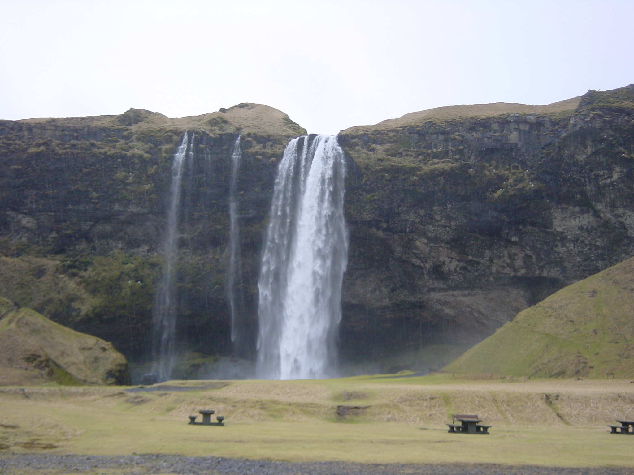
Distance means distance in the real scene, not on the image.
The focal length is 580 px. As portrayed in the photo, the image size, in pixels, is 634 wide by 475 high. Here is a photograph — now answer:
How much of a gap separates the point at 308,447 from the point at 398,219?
39.1 m

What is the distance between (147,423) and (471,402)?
1248cm

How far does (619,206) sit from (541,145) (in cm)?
851

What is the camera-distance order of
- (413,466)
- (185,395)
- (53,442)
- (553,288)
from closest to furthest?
(413,466) → (53,442) → (185,395) → (553,288)

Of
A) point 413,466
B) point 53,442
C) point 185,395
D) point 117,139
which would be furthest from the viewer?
point 117,139

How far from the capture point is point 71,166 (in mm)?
58656

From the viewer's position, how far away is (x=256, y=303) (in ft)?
181

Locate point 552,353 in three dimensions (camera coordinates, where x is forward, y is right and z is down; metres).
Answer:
(35.97, 14.52, 7.18)

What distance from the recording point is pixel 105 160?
194 ft

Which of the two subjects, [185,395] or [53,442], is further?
[185,395]

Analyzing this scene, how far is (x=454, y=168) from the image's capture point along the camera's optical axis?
177ft

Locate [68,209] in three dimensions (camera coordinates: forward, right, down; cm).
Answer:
(5712, -2440, -275)

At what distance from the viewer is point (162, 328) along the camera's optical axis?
56.5 meters

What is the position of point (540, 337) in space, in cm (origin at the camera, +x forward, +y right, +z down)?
(3809, 1465, 657)

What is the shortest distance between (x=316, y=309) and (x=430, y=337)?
12619 mm

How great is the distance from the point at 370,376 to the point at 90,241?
31555mm

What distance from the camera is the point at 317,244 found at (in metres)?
53.6

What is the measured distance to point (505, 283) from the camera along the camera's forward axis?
52.7 metres

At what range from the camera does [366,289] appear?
54.7 meters

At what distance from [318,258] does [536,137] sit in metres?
23.0

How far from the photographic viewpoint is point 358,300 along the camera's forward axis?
180 ft

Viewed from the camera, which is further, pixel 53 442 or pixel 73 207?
pixel 73 207

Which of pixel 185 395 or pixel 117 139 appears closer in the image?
pixel 185 395
